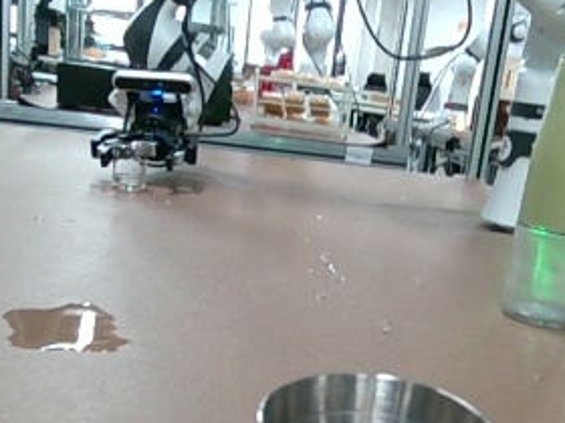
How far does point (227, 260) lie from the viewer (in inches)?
30.40

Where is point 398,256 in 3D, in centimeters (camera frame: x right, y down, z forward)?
(13.2, 5.2, 88.3)

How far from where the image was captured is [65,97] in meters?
2.294

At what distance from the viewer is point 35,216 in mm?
872

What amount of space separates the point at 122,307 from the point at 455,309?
0.939ft

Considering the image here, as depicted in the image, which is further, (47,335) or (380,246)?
(380,246)

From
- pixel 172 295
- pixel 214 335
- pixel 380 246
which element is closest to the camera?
pixel 214 335

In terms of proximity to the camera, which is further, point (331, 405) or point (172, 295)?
point (172, 295)

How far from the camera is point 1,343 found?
1.642 feet

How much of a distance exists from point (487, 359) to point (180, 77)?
2.519 ft

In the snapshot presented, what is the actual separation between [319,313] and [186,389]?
20.0 centimetres

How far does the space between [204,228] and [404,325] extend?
0.350 m

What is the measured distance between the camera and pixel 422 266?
0.850 metres

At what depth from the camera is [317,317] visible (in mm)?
621

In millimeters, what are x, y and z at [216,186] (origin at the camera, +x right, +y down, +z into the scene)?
(-97, -36, 1239)

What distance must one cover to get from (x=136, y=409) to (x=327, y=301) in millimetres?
277

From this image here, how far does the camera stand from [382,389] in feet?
0.558

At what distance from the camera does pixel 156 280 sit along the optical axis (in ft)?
2.229

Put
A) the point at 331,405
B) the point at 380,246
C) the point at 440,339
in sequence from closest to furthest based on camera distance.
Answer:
the point at 331,405, the point at 440,339, the point at 380,246

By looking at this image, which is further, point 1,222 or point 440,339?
point 1,222

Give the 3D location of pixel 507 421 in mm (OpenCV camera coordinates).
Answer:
(134, 126, 447)

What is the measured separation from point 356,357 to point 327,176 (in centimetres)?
100.1

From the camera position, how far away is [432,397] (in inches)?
6.49
